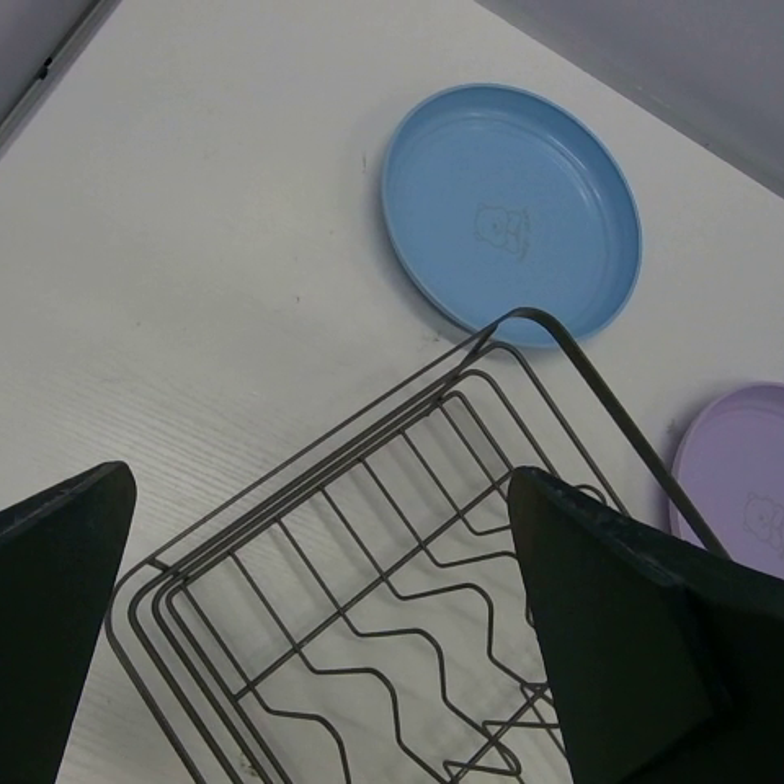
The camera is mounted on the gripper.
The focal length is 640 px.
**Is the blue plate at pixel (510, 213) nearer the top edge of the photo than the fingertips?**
yes

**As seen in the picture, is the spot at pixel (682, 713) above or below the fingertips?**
below

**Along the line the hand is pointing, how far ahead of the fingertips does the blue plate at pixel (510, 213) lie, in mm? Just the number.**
317

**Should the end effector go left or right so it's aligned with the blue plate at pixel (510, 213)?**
right

